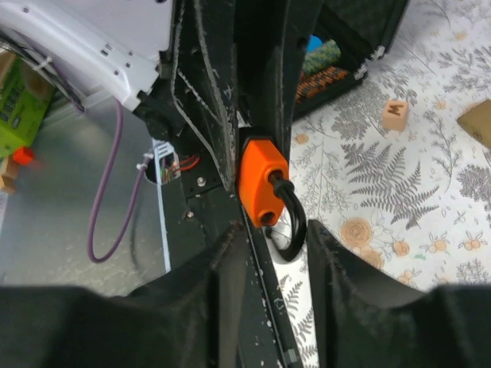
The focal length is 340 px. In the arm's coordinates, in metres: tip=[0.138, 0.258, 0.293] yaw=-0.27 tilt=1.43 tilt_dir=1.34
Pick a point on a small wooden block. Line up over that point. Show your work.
Small wooden block: pixel (395, 113)
Spot straight below the gripper: (356, 326)
Gap right in the picture: about 0.089 m
Gap up in the picture: about 0.263 m
Picture right, in the arm's axes = (cos(yaw), sin(yaw)) = (cos(-0.27), sin(-0.27)) = (0.964, -0.267)
Picture up, in the arm's axes = (-sin(yaw), cos(yaw)) = (0.267, 0.964)
Move = gap right * picture right + gap up * picture up = 0.089 * (0.964, -0.267) + 0.263 * (0.267, 0.964) = (0.156, 0.230) m
New position = tip + move = (0.138, 0.258) + (0.156, 0.230) = (0.294, 0.488) m
Distance to move = sqrt(0.156^2 + 0.230^2) = 0.278 m
Lined up to begin with (within 0.02 m)? 0.278 >= 0.02, so no
